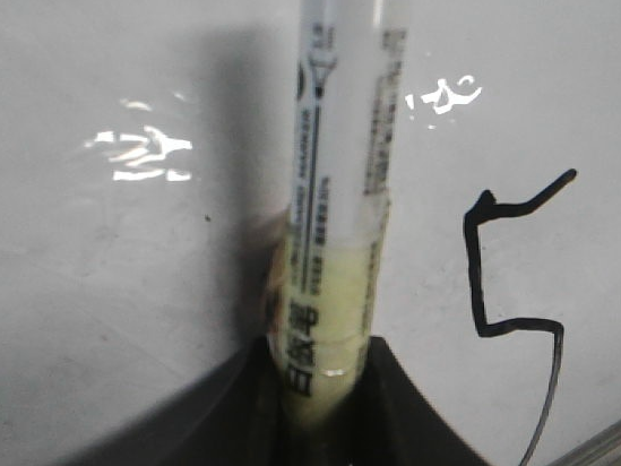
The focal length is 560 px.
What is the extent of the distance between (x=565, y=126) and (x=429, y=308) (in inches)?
2.45

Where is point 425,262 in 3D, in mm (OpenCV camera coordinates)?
(29, 8, 141)

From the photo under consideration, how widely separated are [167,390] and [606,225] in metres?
0.138

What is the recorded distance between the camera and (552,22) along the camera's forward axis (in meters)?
0.139

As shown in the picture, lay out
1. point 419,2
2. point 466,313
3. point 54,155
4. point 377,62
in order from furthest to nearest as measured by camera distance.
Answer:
point 466,313, point 419,2, point 54,155, point 377,62

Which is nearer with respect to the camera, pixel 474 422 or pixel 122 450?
pixel 122 450

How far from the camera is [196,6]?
0.321ft

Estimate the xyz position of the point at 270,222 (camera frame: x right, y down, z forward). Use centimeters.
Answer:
(-0.8, -0.2, 11.5)

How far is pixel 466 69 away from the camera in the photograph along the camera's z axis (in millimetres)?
130

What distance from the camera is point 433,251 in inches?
5.57

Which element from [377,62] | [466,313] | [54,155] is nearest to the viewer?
[377,62]

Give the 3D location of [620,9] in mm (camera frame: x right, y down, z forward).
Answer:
(83, -60, 148)

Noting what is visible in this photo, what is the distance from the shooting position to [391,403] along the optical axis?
8.6 centimetres

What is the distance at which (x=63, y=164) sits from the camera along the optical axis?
0.095 meters

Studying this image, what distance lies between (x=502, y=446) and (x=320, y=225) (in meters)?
0.129

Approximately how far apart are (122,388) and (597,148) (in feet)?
0.460

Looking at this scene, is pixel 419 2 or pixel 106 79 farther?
pixel 419 2

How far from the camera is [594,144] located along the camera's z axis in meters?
0.159

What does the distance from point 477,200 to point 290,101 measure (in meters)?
0.060

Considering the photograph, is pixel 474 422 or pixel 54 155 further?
pixel 474 422

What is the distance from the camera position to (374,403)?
0.287ft

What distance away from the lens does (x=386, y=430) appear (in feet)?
0.261
